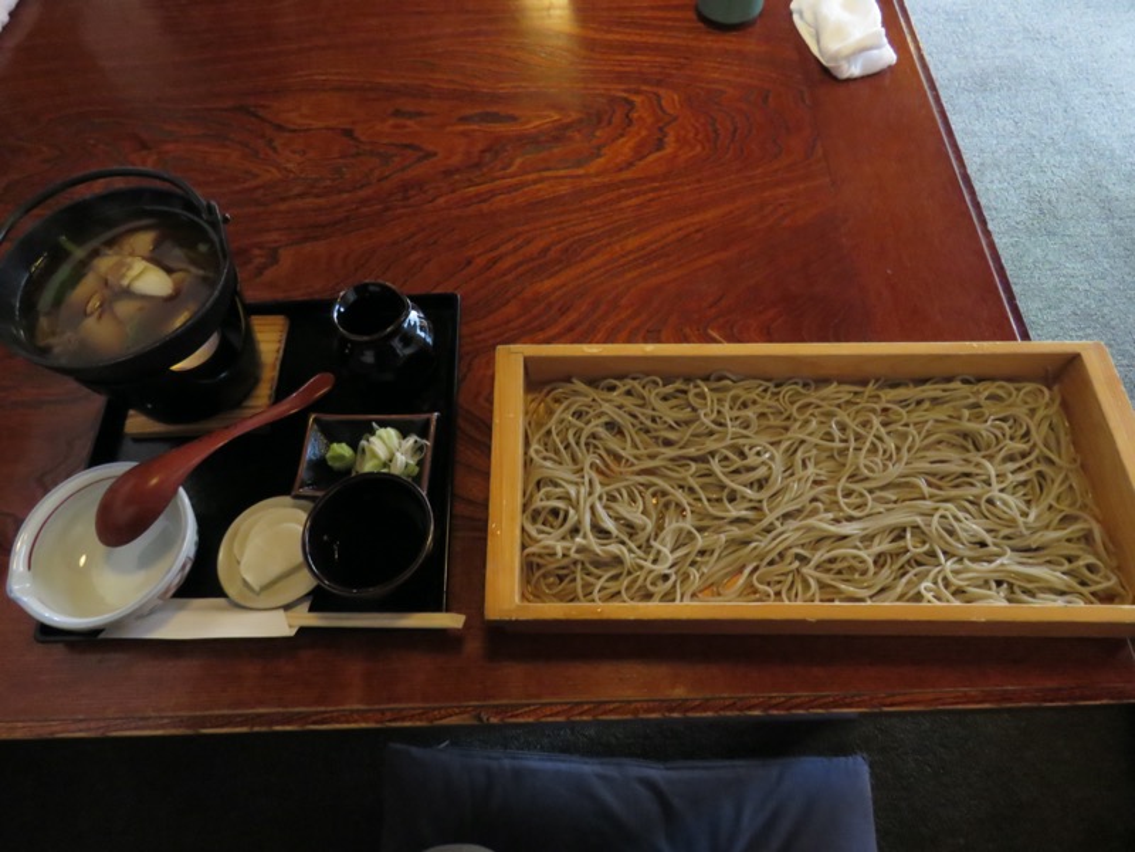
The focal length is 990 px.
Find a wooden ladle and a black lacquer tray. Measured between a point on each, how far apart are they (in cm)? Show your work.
Wooden ladle: at (175, 469), depth ~ 58.3 cm
Black lacquer tray: at (283, 450), depth ~ 66.0 cm
Difference across the image ~ 4.2 cm
Depth difference = 66.0 - 58.3 = 7.7 cm
Distance = sqrt(difference across the image**2 + depth difference**2) = sqrt(4.2**2 + 7.7**2) = 8.8 cm
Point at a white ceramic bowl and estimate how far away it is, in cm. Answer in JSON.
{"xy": [91, 565], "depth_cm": 60.6}
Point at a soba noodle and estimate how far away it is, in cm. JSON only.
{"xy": [809, 496], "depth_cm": 62.2}
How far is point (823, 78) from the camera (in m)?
0.81
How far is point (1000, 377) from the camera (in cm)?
64.9
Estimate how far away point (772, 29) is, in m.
0.84
